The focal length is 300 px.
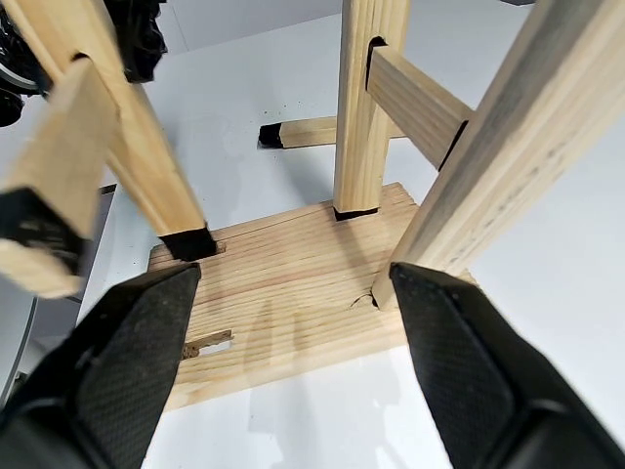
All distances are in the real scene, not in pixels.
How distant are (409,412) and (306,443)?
0.065 metres

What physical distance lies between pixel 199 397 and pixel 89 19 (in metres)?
0.211

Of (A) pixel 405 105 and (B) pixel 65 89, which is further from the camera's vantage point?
(A) pixel 405 105

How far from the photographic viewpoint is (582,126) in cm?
8.4

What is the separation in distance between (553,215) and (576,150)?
20.8 centimetres

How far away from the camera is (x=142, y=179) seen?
0.187 meters

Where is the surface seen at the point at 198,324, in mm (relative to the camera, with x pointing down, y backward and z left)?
(52, -213, 77)

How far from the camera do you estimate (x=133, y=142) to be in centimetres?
17.1

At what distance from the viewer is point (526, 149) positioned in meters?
0.089

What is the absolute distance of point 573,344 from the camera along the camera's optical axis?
18.9 cm

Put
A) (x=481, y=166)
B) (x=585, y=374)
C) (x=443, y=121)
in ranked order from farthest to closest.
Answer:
(x=585, y=374), (x=443, y=121), (x=481, y=166)

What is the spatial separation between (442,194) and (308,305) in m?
0.121

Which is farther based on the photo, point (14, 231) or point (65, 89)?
point (65, 89)

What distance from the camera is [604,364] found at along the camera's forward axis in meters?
0.178

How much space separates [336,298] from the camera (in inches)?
8.19

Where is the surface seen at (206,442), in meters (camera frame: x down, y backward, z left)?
(0.119, -0.186, 0.062)

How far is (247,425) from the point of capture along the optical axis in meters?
0.188

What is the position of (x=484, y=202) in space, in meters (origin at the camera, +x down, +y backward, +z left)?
(-0.018, -0.107, -0.065)

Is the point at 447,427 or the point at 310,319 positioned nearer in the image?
the point at 447,427

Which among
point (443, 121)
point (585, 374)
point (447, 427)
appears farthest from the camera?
point (585, 374)

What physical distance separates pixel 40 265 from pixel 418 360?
0.103 m

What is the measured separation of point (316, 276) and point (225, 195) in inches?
7.01

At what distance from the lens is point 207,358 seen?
19.5cm
